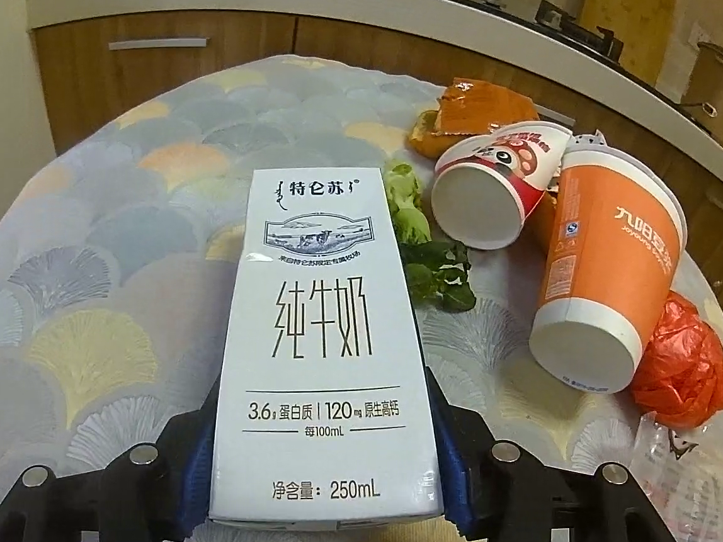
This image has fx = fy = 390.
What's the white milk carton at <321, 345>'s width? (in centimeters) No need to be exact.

5

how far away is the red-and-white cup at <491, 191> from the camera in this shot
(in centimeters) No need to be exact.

17

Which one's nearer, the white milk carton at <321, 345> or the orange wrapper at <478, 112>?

white milk carton

